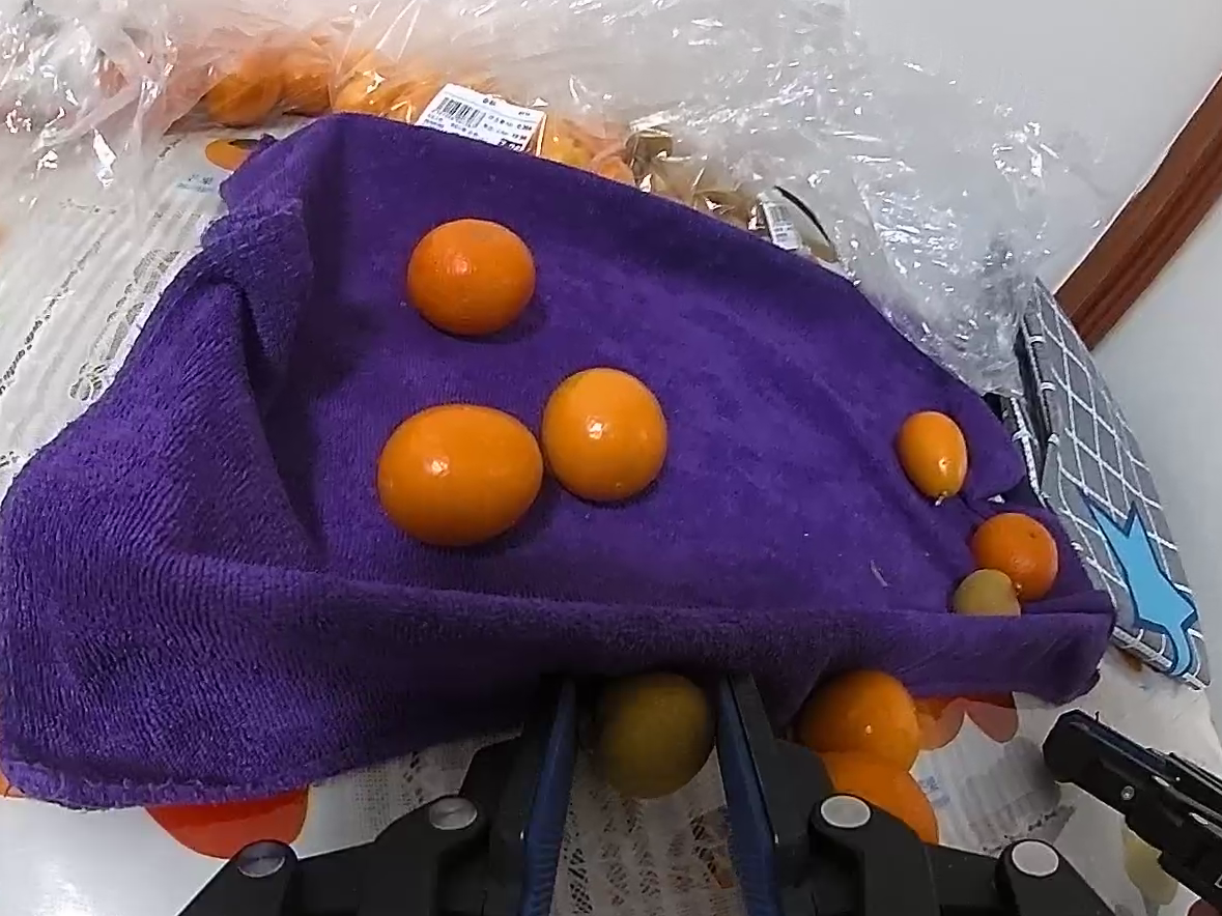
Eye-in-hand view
> How much jaw opening does the small orange fruit at 461,471 require (centimeters)?
I'd estimate 3.6cm.
> How far is the purple towel from where the picture was taken (centimeters)?
Approximately 7.8cm.
